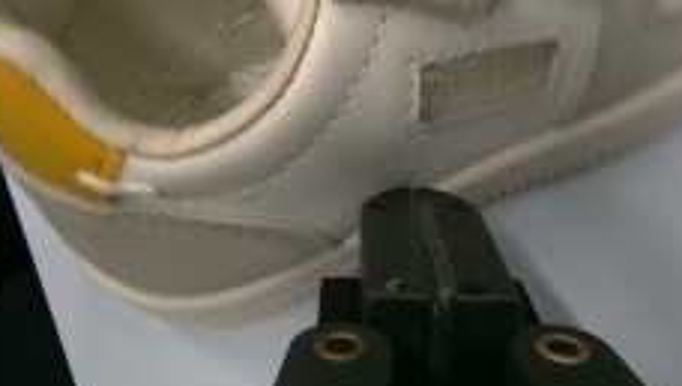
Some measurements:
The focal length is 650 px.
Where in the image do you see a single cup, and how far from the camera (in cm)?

I can't spot any single cup.

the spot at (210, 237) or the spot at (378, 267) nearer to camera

The spot at (378, 267) is nearer the lens.

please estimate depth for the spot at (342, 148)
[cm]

Looks like 10.7 cm.

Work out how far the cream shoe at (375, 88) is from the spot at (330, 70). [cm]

approx 0.8 cm

